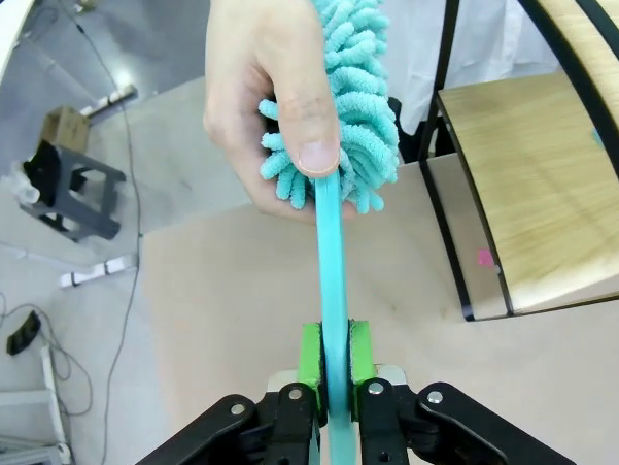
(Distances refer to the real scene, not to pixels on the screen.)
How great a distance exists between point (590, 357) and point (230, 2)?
0.51 m

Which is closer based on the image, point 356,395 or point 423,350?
point 356,395

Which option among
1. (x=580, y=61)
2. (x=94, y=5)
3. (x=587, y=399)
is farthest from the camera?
(x=94, y=5)

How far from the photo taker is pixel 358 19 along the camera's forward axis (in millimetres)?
149

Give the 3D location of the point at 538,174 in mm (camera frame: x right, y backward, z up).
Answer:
(190, -268, 49)

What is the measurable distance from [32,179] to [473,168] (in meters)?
1.49

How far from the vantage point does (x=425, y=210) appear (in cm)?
44.3

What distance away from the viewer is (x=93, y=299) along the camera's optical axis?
150.6 centimetres

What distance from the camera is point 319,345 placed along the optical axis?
13.0cm

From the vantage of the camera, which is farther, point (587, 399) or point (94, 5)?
point (94, 5)

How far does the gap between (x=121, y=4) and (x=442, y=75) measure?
108.41 inches

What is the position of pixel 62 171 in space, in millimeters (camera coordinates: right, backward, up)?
(-997, -1267, 248)

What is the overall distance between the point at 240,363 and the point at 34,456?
1.58m

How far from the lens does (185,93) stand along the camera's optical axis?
1714mm

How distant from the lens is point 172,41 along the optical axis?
5.963ft

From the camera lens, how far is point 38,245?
1672 millimetres

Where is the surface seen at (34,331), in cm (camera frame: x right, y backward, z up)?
(-143.4, -152.6, -50.9)

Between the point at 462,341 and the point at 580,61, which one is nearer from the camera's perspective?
the point at 580,61

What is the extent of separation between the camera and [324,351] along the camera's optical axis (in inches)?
5.17

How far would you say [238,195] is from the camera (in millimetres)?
1520

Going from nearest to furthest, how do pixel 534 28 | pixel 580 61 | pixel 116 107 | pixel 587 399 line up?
pixel 580 61
pixel 587 399
pixel 534 28
pixel 116 107

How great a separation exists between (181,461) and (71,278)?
6.064 ft

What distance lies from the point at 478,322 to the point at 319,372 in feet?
1.12
